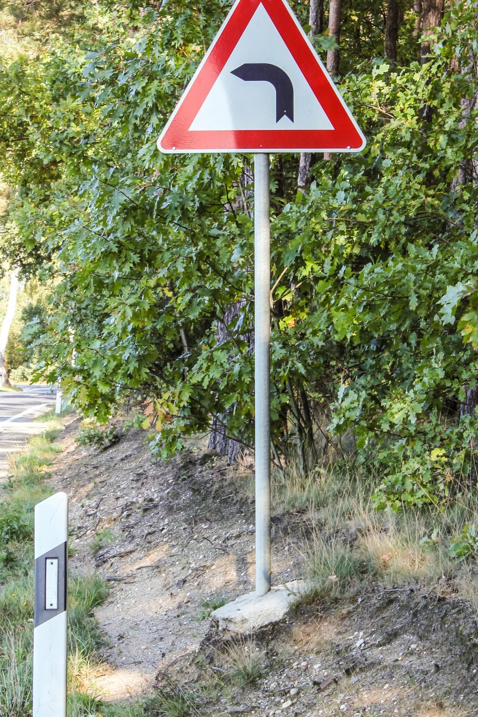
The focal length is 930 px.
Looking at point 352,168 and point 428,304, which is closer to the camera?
point 428,304

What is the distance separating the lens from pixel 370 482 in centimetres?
626

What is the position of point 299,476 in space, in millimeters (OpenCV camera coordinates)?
(429, 836, 6644)

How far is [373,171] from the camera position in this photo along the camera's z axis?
659 cm

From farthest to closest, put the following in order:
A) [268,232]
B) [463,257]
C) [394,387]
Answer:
[394,387]
[463,257]
[268,232]

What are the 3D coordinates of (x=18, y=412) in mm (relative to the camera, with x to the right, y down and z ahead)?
(-6177, 1517, 26039)

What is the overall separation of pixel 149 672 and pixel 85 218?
10.6 ft

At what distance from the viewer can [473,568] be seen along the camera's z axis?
4.20 m

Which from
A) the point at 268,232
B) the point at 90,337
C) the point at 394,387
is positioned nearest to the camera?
the point at 268,232

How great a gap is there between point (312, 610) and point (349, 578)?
11.7 inches

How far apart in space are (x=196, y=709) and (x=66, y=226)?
475cm

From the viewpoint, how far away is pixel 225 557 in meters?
5.87

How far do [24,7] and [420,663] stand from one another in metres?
18.3

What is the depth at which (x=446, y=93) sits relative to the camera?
5895mm

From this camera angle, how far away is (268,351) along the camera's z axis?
402cm

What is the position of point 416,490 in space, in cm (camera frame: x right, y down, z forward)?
(102, 76, 540)

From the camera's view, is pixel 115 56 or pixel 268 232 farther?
pixel 115 56

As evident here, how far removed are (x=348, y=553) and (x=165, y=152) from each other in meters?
2.40

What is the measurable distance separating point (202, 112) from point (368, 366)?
2.70 m

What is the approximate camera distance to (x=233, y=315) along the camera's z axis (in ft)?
25.5

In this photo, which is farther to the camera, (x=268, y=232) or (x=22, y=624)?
(x=22, y=624)

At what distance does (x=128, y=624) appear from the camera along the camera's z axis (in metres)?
5.51

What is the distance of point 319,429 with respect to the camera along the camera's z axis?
285 inches
